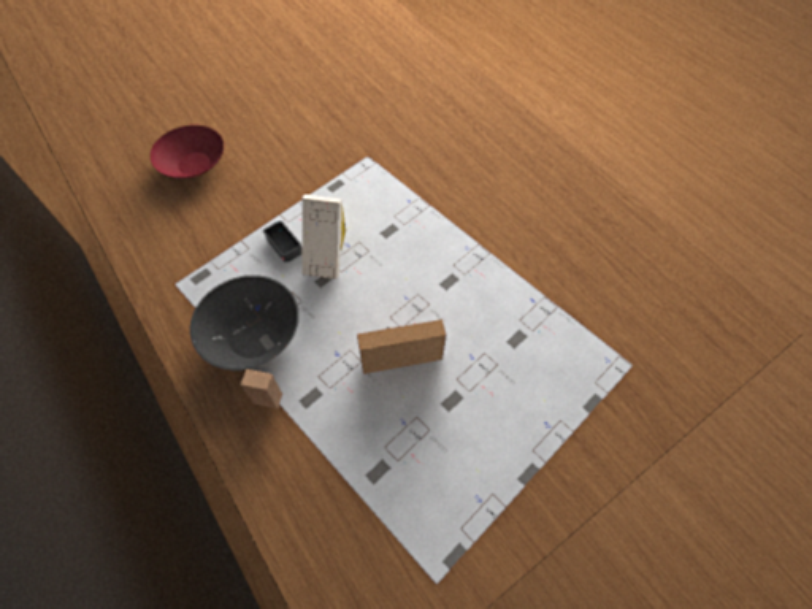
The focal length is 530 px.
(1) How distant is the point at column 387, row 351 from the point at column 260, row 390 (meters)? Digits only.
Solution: 0.184
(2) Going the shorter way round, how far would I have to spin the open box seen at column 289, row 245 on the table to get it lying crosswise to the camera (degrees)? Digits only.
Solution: 52
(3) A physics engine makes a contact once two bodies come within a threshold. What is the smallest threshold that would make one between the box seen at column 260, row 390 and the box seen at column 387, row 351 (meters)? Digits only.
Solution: 0.124
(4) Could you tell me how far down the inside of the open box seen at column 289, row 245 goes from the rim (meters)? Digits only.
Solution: 0.019
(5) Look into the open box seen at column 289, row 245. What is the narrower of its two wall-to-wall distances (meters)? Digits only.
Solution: 0.034
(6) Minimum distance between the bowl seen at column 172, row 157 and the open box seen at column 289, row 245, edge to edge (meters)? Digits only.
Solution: 0.174
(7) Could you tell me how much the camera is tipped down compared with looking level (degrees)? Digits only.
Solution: 60
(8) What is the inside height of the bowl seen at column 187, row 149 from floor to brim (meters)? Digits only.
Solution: 0.036
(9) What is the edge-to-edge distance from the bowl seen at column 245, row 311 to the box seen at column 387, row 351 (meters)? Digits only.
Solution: 0.095
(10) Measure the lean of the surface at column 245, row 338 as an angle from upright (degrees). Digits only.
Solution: 90
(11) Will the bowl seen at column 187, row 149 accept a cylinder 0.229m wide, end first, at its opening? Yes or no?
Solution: No.
